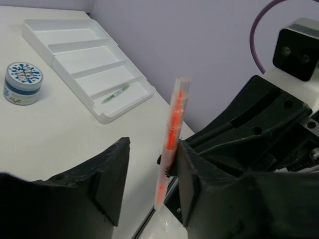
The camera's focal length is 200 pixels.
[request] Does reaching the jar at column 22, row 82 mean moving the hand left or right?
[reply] Left.
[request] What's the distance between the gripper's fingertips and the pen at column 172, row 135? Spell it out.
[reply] Three centimetres.
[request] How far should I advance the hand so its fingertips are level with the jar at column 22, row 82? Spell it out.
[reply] Twenty-two centimetres.
